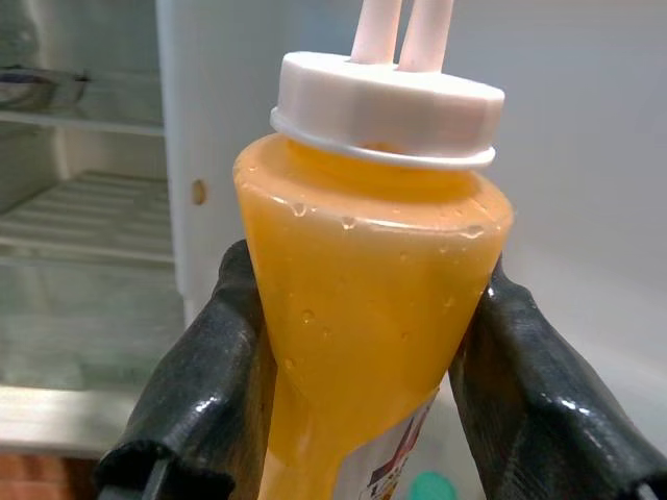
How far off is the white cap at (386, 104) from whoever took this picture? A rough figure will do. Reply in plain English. From the lens, the white cap at (386, 104) is about 56 mm away.
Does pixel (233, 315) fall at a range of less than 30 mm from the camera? no
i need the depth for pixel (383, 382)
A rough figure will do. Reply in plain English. Pixel (383, 382) lies at roughly 71 mm from the camera.
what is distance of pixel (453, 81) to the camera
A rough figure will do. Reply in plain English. The distance between the lens and pixel (453, 81) is 62 mm.
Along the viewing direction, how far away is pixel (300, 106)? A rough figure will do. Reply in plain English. From where the picture was taken, pixel (300, 106) is about 62 mm away.
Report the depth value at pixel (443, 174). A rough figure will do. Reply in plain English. Measured from the camera, pixel (443, 174) is 63 mm away.
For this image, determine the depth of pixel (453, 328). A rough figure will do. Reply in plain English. The z-distance from the camera to pixel (453, 328) is 69 mm.
